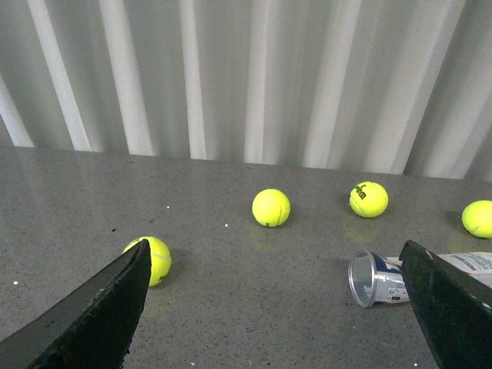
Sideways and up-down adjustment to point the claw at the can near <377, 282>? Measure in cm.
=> 15.5 to the right / 22.2 down
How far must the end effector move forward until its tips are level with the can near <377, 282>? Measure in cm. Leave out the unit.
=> 19.3
